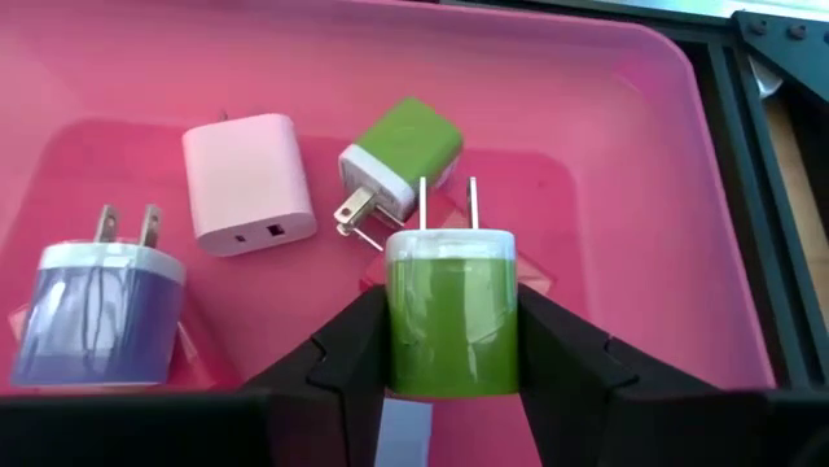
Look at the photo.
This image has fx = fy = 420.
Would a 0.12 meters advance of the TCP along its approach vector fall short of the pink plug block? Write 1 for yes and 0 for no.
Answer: 0
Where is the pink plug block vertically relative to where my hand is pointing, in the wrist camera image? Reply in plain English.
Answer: I'd say 0.020 meters up.
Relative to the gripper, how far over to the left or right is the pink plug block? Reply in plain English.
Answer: Should be 0.069 meters left.
